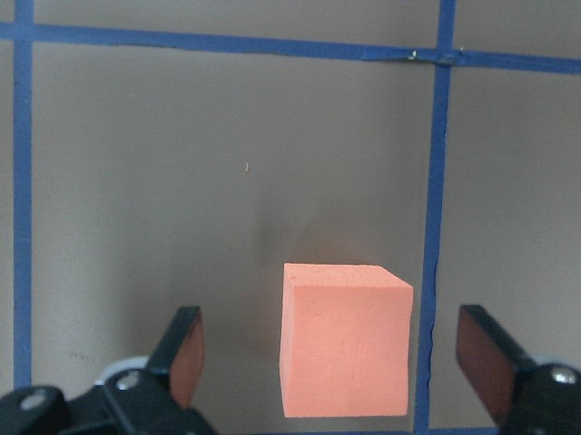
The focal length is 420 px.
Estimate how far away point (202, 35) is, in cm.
24.5
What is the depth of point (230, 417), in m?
0.258
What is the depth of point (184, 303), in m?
0.251
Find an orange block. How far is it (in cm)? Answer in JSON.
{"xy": [346, 313], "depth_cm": 19.9}
